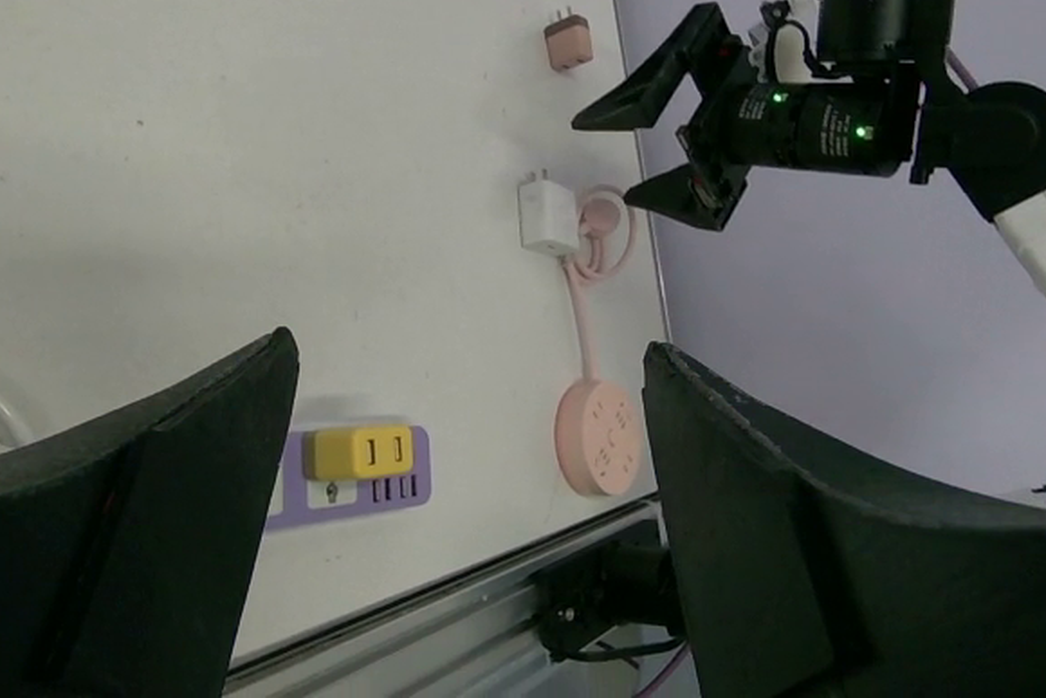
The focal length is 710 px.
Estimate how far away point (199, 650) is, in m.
0.103
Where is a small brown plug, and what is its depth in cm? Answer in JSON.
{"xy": [568, 38], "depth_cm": 71.8}
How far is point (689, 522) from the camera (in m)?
0.113
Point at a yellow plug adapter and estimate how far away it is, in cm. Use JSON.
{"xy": [345, 453], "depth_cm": 35.6}
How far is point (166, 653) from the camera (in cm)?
9.3
